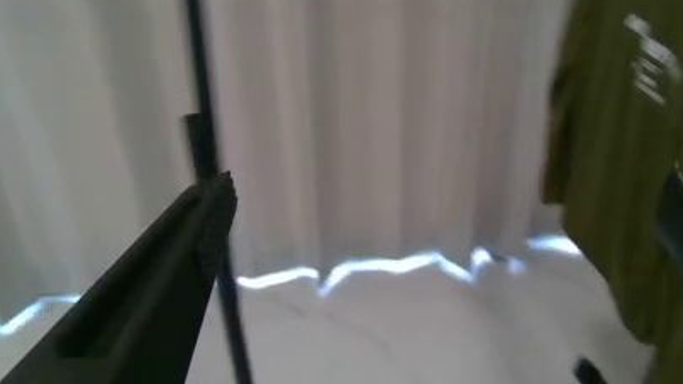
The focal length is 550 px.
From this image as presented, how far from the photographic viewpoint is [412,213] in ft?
5.263

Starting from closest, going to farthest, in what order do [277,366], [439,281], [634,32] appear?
1. [634,32]
2. [277,366]
3. [439,281]

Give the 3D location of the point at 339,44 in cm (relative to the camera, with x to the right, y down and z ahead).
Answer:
(0.1, -35.3, 134.3)

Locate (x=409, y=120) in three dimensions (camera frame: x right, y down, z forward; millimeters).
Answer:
(184, -187, 1459)

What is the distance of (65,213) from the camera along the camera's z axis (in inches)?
56.76

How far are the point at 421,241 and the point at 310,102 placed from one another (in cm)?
55.4

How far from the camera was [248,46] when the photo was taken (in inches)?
51.83

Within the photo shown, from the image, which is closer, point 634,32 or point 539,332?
point 634,32

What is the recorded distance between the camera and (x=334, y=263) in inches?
63.25

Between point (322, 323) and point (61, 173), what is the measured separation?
726 millimetres

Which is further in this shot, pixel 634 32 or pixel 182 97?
pixel 182 97

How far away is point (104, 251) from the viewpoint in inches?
59.15

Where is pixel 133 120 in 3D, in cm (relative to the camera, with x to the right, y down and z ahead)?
(-47.5, -16.3, 133.6)

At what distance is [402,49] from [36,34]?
797mm

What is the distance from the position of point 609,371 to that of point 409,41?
3.027ft

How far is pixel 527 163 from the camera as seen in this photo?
1470 mm

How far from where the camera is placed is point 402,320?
1422 mm

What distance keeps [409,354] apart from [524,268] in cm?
50.8

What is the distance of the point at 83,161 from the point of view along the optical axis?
137.9 cm

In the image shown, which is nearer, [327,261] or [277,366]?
[277,366]

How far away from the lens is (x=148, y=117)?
4.445 ft

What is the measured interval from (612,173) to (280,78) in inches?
32.95

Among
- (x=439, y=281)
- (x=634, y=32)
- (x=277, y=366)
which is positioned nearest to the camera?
(x=634, y=32)
